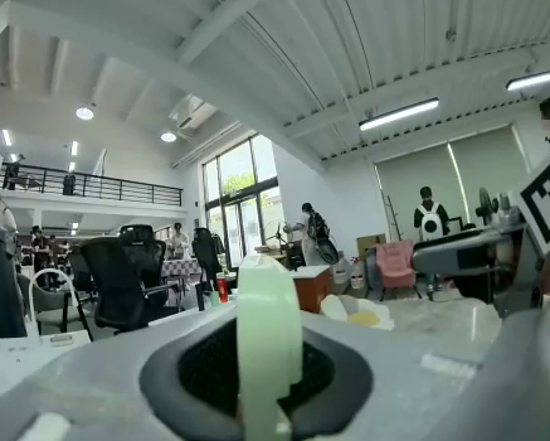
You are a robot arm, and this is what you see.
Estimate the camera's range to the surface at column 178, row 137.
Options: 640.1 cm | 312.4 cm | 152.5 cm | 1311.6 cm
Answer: 640.1 cm
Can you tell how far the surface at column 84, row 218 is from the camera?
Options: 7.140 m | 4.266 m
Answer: 4.266 m
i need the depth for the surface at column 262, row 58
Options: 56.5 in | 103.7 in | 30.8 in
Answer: 56.5 in
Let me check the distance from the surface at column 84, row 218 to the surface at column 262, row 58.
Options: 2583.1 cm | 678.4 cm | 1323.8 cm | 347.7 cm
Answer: 678.4 cm
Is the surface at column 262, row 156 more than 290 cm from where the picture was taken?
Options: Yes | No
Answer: Yes
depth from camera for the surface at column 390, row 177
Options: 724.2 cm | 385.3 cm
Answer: 385.3 cm
